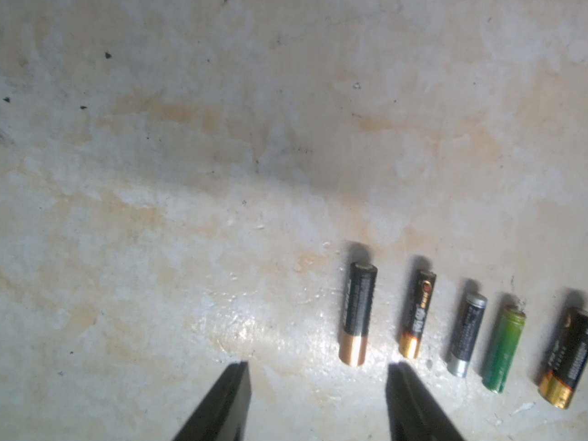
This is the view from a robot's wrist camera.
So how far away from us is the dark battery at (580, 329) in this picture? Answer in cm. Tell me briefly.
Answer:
The range from the camera to the dark battery at (580, 329) is 15.4 cm.
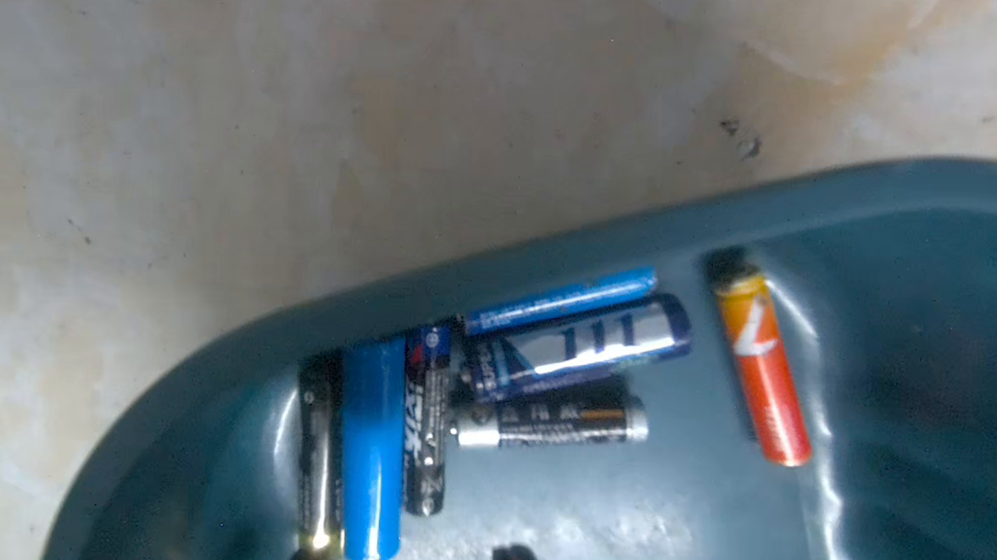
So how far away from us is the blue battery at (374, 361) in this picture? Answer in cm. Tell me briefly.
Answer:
The range from the camera to the blue battery at (374, 361) is 12.1 cm.
